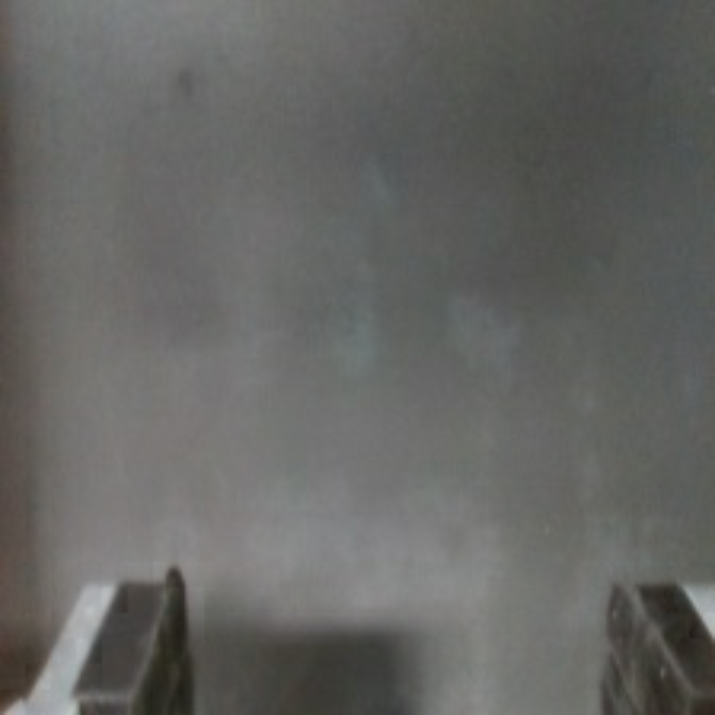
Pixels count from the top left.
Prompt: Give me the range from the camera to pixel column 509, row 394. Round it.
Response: 12 centimetres

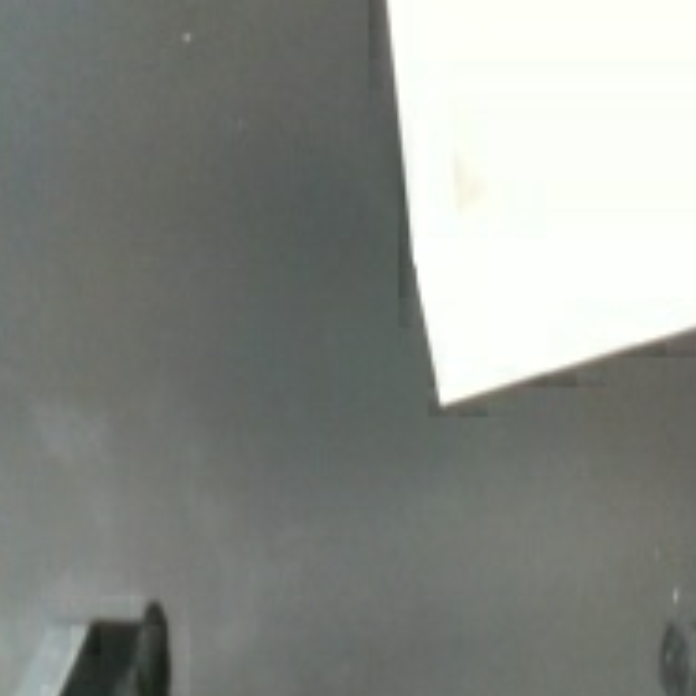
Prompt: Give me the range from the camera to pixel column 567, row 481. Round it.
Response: 15 centimetres

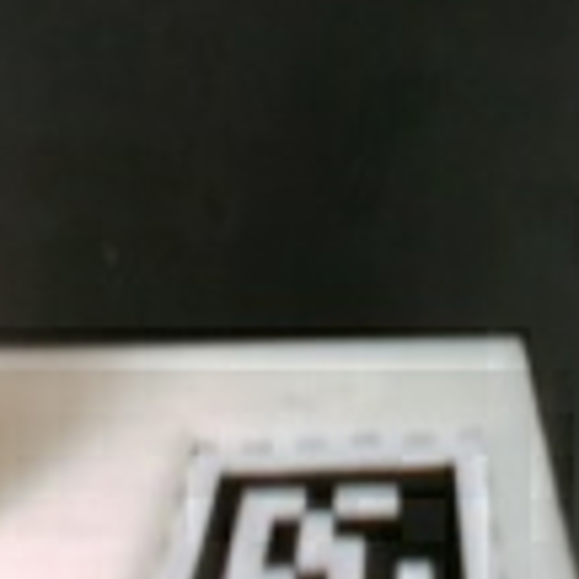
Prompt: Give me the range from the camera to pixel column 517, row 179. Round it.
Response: 13 centimetres

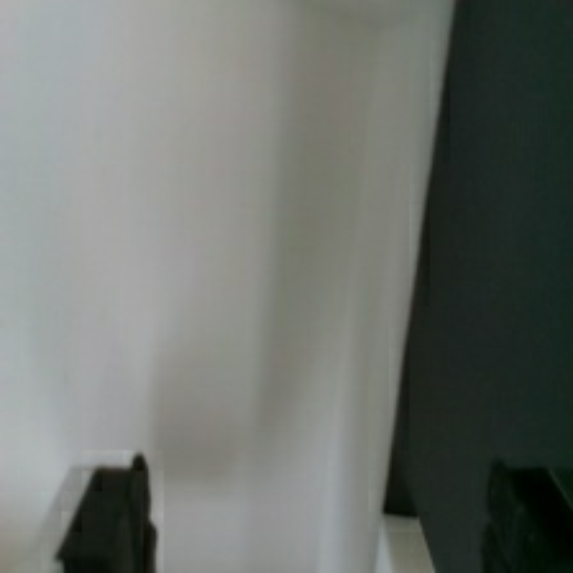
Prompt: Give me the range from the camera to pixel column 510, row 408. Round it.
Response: 20 centimetres

